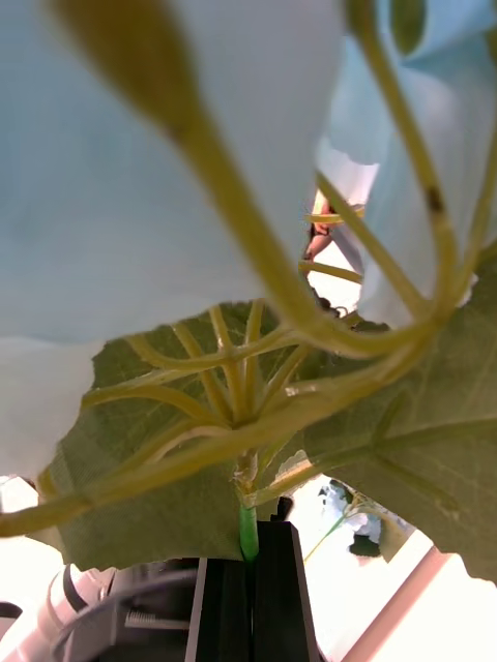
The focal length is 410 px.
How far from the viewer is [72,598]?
12.86 inches

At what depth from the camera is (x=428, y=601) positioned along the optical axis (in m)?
0.465

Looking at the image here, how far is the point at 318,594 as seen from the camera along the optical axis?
61.5 centimetres

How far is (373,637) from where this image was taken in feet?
1.614

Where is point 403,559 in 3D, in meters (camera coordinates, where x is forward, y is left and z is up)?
(0.490, -0.195, -0.276)

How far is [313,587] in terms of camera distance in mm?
639

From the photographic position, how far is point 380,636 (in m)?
0.485

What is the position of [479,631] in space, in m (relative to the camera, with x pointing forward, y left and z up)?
(0.395, -0.232, -0.294)

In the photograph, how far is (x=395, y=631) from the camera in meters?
0.473

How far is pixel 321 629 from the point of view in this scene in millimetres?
557

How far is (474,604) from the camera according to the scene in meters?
0.417
